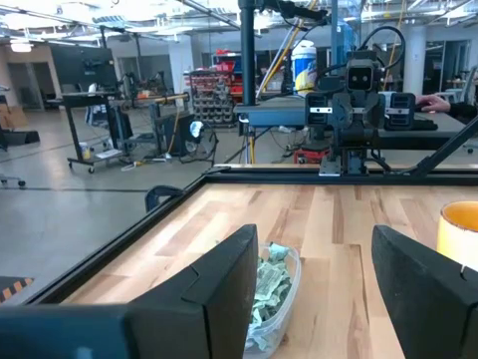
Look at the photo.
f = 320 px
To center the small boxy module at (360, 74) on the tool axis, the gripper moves 10.4 cm right and 4.3 cm up.
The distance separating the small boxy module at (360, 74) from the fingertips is 44.5 cm.
